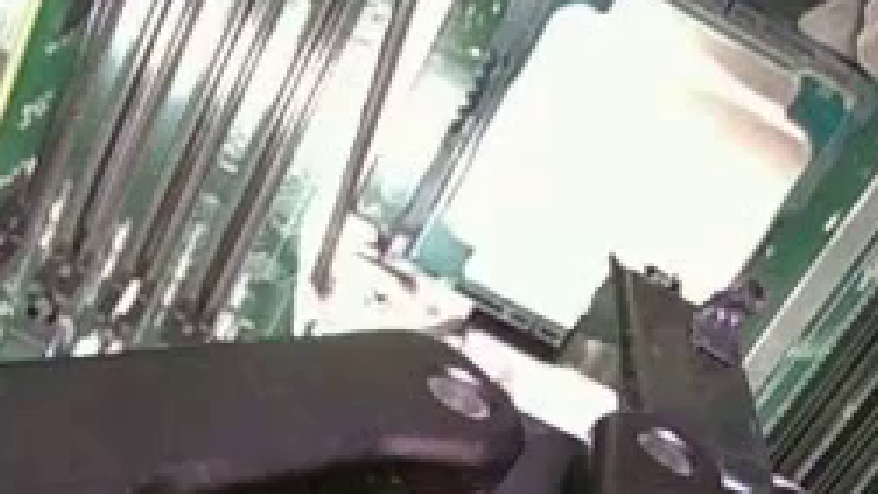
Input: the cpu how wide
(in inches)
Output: Roughly 1.7in
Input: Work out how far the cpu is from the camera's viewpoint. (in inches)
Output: Roughly 7.7in
